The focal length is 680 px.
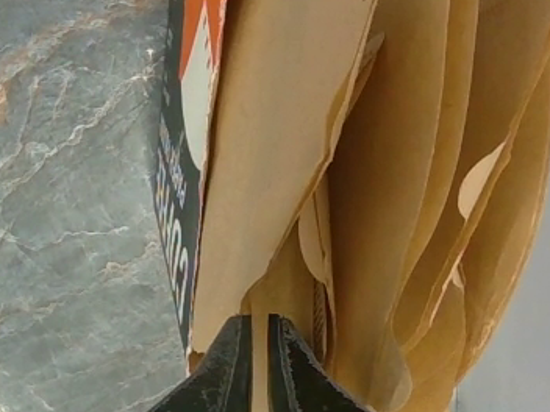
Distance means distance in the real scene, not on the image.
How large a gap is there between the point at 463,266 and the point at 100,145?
201mm

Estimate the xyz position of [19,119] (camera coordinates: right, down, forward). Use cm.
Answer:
(-11.3, -3.8, 30.0)

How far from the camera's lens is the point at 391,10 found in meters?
0.152

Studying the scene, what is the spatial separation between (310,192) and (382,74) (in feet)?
0.110

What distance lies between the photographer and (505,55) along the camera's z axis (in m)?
0.142

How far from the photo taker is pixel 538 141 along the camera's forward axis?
14.7 cm

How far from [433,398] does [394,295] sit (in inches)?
1.92

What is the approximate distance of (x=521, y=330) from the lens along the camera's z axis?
0.378 metres

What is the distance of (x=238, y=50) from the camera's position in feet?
0.583

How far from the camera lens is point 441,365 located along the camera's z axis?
0.553ft

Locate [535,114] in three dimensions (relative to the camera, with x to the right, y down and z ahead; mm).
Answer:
(55, -19, 143)

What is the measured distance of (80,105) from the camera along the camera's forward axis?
0.992ft

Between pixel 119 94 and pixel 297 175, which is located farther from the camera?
pixel 119 94

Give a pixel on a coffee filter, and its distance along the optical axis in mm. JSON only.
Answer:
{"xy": [280, 158], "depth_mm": 144}

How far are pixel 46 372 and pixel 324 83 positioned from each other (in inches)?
11.33

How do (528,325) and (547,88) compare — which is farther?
(528,325)

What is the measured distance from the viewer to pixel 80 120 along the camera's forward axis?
305 mm

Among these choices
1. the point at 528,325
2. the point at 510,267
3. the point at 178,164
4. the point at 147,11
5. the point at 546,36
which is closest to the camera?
the point at 546,36
